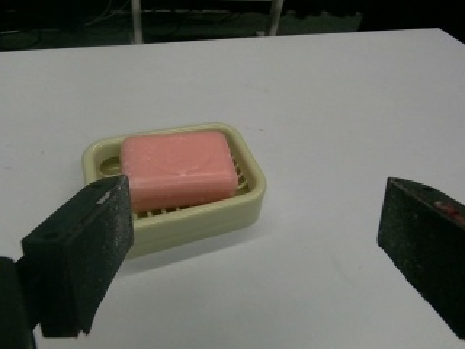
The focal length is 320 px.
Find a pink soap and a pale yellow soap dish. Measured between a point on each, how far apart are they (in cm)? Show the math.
Pink soap: at (179, 170), depth ≈ 20.7 cm
Pale yellow soap dish: at (167, 229), depth ≈ 20.3 cm
Gap across the image ≈ 3.8 cm
Depth gap = 20.7 - 20.3 = 0.4 cm
Total distance = √(gap across the image² + depth gap²) = √(3.8² + 0.4²) = 3.8 cm
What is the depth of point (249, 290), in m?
0.208
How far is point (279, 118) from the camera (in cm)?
33.5
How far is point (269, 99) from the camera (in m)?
0.355
